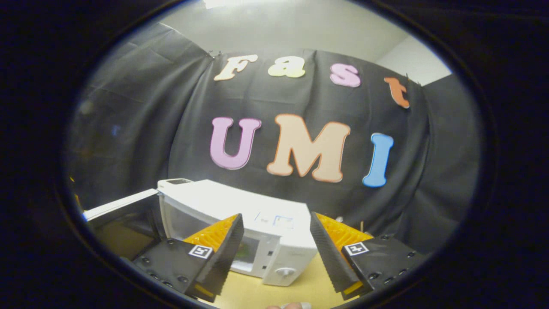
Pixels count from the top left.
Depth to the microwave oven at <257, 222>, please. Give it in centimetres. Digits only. 28.1
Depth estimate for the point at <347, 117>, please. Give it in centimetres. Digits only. 62.9
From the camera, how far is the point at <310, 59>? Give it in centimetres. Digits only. 69.1
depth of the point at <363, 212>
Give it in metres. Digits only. 0.583
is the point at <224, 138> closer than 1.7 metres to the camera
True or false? true
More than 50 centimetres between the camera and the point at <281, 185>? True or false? true
